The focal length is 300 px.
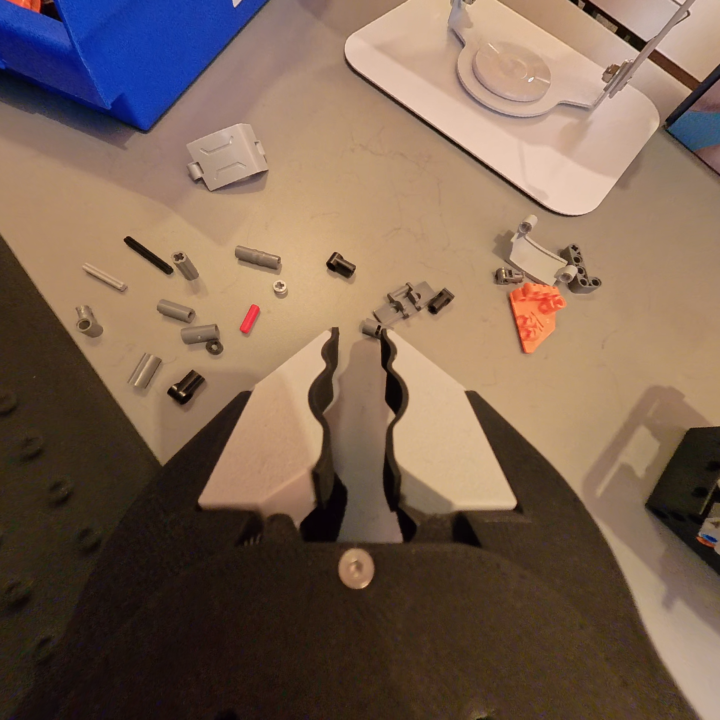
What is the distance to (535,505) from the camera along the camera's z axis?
2.48 inches

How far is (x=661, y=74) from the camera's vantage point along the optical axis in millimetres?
269

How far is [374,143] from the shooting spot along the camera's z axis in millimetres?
210

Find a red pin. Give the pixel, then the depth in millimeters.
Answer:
[249,318], 158 millimeters

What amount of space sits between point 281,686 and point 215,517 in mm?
31

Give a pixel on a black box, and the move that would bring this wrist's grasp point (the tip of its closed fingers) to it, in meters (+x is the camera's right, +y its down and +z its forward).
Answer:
(686, 491), offset (0.155, 0.077, -0.008)

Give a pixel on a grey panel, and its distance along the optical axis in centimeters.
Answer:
(228, 161), 17.6 centimeters

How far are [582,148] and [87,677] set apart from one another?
1.114ft

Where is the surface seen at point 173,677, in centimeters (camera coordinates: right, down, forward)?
(-2.4, 4.1, 3.9)

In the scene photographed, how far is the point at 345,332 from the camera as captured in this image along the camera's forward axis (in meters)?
0.167

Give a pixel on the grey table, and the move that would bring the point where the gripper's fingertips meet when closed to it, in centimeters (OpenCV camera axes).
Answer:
(350, 187), offset (-0.7, -9.8, 4.4)

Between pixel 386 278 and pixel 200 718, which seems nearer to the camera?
pixel 200 718

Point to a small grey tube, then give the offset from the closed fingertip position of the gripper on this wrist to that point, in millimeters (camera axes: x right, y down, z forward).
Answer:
(372, 326), offset (6, -3, 10)

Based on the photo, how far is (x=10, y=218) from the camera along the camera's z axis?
0.164 metres

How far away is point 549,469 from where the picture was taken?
71 millimetres

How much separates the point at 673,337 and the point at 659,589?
0.141m

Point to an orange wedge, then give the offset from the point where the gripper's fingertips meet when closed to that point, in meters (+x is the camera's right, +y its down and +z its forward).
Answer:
(536, 315), offset (0.105, -0.011, 0.028)

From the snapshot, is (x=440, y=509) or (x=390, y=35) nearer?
(x=440, y=509)

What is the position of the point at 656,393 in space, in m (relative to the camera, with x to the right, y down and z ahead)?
(0.172, 0.019, 0.176)

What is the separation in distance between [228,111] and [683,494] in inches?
13.45

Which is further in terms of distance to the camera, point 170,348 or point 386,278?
point 386,278

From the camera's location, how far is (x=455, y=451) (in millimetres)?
75

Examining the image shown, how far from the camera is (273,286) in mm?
166
